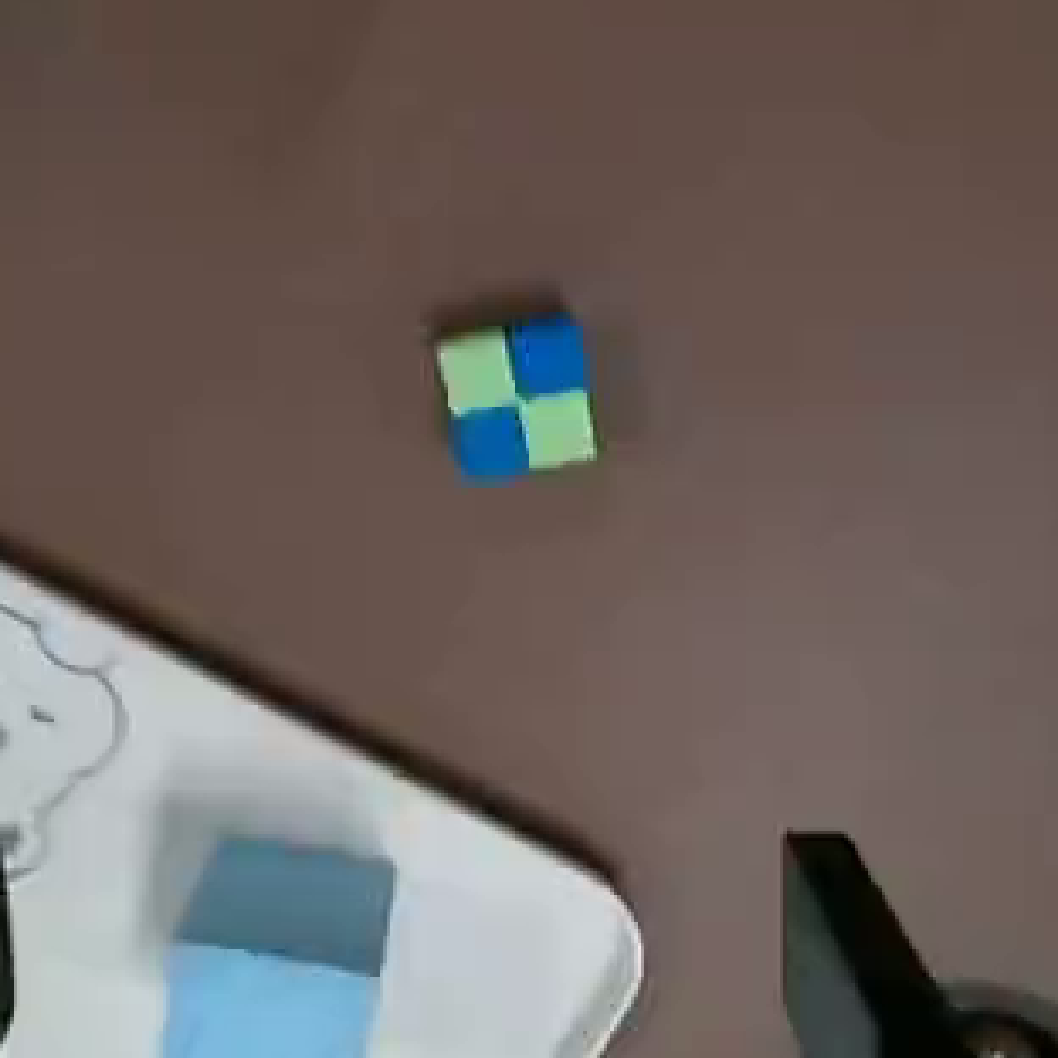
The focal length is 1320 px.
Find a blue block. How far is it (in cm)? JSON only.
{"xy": [276, 964], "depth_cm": 37.5}
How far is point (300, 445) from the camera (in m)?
0.404
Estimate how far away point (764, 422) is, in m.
0.399
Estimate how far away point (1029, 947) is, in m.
0.425
